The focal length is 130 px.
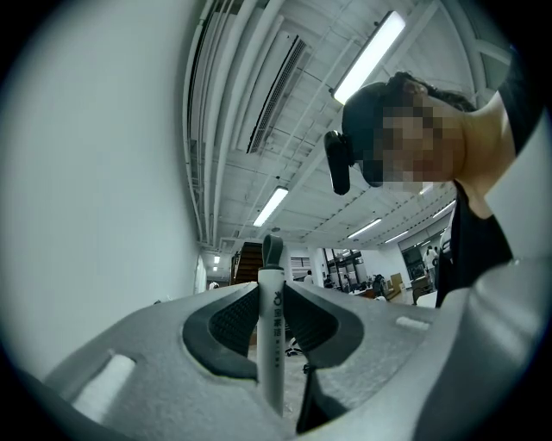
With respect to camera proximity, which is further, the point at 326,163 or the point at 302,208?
the point at 302,208

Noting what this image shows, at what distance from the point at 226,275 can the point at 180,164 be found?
4.634 metres

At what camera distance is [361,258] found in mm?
4985

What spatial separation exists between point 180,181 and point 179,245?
1.045 metres

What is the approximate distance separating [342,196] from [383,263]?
14.471 feet

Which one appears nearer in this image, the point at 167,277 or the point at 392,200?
the point at 167,277

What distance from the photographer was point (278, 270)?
0.112 meters

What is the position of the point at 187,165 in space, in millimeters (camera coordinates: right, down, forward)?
(-986, -613, 1301)

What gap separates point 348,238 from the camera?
400.9cm

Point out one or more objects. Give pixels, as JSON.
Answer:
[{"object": "toilet brush", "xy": [272, 344]}]

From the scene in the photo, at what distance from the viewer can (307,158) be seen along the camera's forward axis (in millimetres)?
1799

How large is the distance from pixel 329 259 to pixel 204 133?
5360 millimetres

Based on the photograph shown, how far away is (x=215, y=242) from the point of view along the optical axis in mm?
3421

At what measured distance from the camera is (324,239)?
445.7 centimetres

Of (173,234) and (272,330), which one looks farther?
(173,234)

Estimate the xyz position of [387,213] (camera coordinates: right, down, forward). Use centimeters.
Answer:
(367.2, -16.9, 338.5)

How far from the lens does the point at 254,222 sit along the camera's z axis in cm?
267.2

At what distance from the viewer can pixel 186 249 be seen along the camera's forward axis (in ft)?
7.650
